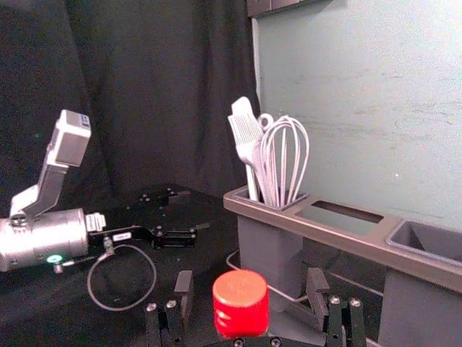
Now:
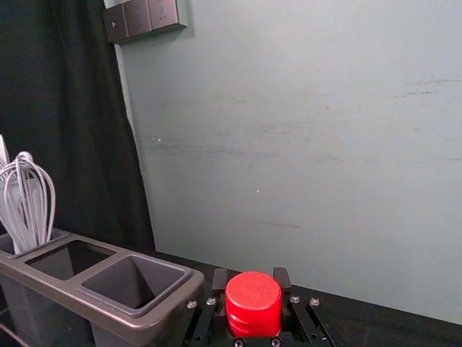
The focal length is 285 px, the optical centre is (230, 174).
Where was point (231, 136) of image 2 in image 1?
[373, 115]
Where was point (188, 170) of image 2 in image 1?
[315, 148]
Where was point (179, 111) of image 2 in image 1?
[314, 87]
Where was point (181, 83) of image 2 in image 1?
[321, 57]
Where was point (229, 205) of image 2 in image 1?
[359, 187]
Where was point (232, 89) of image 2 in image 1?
[384, 63]
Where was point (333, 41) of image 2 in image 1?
out of view
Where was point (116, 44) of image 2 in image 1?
[254, 18]
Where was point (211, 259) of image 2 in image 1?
hidden
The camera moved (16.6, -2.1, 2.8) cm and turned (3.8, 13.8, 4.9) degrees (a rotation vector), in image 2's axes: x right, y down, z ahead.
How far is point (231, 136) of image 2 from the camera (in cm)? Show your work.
Match in image 1: (373, 115)
Lens distortion: small
With the camera's turn undone = (373, 115) rotated by (-3.8, -13.8, -4.9) degrees = (290, 130)
Disparity in x = 290 − 231 = 59 px
Pixels from centre = 290 − 230 = 60 px
Depth = (focal length × move right − pixels from centre × move ahead) ÷ disparity = (285 × 16.6 − 60 × 2.8) ÷ 59 = (4731 − 168) ÷ 59 = 4563 ÷ 59 = 77.3 cm
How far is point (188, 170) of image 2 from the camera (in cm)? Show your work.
Match in image 1: (315, 148)
Lens distortion: small
With the camera's turn undone = (315, 148) rotated by (-3.8, -13.8, -4.9) degrees = (242, 164)
Disparity in x = 242 − 188 = 54 px
Pixels from centre = 242 − 230 = 12 px
Depth = (focal length × move right − pixels from centre × move ahead) ÷ disparity = (285 × 16.6 − 12 × 2.8) ÷ 54 = (4731 − 33.6) ÷ 54 = 4697.4 ÷ 54 = 87.0 cm
